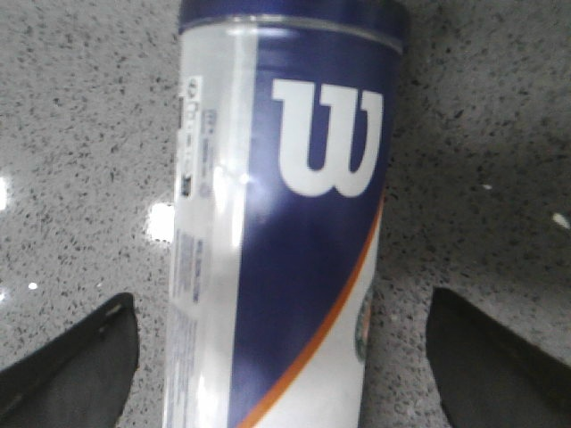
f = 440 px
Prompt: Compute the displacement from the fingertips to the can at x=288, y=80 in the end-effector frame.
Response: 0.2 cm to the left, 6.0 cm up, 2.2 cm forward.

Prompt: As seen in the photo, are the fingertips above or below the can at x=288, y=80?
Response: Below.

